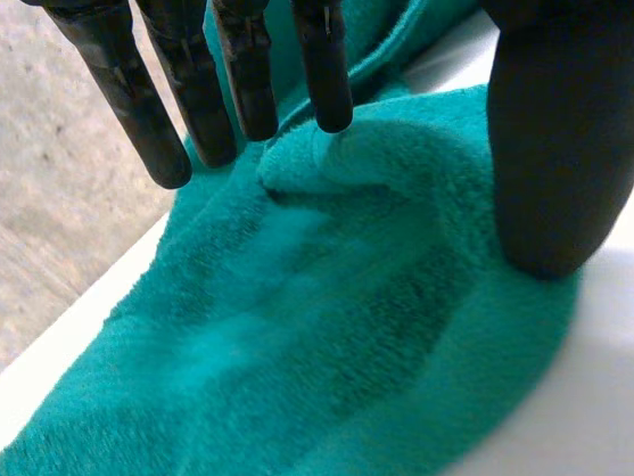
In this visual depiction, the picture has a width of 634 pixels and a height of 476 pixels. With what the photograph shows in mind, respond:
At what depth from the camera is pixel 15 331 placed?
520mm

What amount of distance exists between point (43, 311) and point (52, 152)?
19.6 cm

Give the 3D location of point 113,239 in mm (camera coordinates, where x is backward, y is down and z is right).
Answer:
(-587, 2, -268)

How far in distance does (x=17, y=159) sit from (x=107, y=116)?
121 mm

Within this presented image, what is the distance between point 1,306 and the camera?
51.3cm

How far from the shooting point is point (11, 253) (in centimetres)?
52.2

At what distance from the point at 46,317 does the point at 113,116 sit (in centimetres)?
26.9

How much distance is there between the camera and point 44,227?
21.36 inches

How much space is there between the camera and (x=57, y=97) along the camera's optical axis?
0.56 metres

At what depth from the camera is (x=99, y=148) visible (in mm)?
582

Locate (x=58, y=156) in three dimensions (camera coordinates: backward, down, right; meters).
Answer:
(-0.554, -0.102, -0.323)

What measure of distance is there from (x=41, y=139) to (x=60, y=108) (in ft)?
0.15

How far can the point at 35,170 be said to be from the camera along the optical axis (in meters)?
0.54

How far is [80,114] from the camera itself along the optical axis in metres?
0.57
